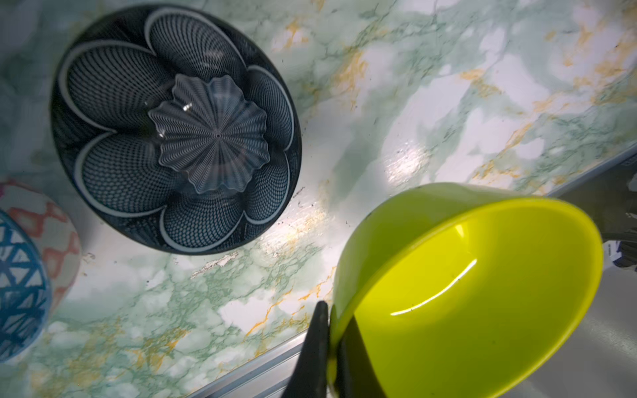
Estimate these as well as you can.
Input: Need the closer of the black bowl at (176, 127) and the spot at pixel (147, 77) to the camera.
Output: the spot at pixel (147, 77)
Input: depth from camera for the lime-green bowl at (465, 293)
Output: 13.1 cm
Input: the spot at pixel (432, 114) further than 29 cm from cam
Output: no
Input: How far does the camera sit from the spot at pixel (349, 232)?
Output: 20.4 cm
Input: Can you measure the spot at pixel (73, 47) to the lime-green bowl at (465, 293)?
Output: 22.5 cm
